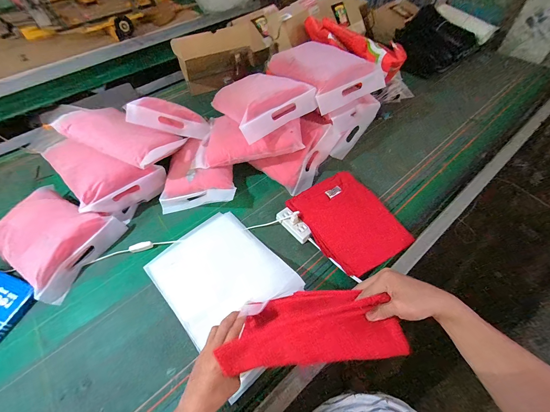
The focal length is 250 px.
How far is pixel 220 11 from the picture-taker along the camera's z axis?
5.788 ft

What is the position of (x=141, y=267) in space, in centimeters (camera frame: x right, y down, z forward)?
(-35.0, 16.2, 66.1)

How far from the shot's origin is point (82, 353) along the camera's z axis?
0.53 m

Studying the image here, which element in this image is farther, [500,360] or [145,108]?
[145,108]

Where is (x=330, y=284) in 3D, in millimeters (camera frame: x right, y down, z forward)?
(135, 191, 608)

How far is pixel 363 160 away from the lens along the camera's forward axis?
2.856 feet

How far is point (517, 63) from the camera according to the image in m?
1.23

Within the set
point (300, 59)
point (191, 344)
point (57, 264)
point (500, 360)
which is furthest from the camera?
point (300, 59)

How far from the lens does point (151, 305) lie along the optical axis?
59.6 cm

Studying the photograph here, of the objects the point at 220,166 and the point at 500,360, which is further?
the point at 220,166

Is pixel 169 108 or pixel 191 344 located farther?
pixel 169 108

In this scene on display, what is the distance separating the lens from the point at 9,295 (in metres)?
0.62

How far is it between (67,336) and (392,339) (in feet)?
2.23

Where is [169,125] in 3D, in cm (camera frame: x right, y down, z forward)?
(-32.6, -25.0, 77.3)

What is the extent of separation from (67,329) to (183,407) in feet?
1.32

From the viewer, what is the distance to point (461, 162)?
84.6 centimetres

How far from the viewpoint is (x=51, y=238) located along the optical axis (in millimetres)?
651

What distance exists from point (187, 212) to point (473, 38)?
147.8 cm

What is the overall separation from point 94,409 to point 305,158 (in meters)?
0.76

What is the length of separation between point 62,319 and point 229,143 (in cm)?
60.5

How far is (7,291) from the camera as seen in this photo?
62.5cm

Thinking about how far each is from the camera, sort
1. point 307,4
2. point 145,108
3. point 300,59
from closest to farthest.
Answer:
point 145,108
point 300,59
point 307,4

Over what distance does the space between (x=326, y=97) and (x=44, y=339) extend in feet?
3.00
